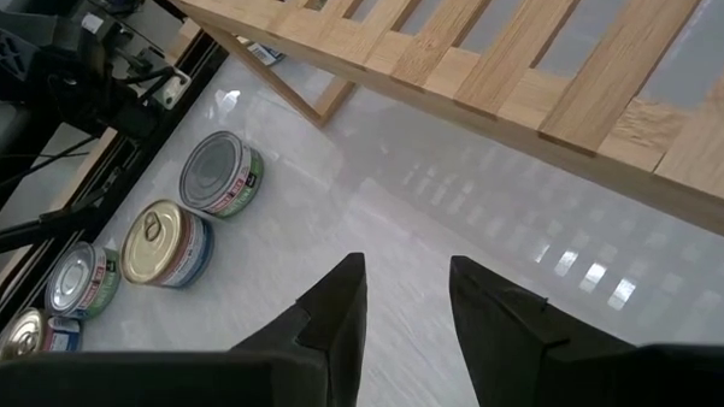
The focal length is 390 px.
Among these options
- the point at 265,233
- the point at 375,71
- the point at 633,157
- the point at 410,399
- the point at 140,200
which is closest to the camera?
the point at 633,157

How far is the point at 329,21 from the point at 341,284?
0.11m

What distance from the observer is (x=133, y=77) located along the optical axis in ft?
1.75

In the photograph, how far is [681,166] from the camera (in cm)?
7.8

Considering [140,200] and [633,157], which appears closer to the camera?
[633,157]

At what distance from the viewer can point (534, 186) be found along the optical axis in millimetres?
263

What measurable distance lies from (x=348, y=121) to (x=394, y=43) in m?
0.25

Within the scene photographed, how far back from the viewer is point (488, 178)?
28.1 cm

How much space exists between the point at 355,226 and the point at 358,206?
0.02 meters

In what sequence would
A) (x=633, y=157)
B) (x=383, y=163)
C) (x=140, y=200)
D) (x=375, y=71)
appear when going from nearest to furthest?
(x=633, y=157) < (x=375, y=71) < (x=383, y=163) < (x=140, y=200)

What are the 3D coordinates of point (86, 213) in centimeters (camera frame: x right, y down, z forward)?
(-35.0, 1.3, 50.0)

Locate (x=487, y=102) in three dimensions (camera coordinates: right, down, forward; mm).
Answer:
(34, -27, 105)

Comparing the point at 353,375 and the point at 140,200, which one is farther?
the point at 140,200

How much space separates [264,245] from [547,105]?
0.31m

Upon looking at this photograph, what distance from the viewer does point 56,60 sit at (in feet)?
1.34

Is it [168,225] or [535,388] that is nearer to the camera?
[535,388]

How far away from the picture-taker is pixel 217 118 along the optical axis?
19.22 inches

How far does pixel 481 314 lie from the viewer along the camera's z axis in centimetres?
8.3

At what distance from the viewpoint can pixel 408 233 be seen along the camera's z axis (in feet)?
0.97

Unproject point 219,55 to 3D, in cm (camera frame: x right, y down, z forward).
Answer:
(-19.2, -20.0, 53.1)

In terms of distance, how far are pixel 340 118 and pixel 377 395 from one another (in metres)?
0.24

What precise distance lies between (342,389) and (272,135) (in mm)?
374

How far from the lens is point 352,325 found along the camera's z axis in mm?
82
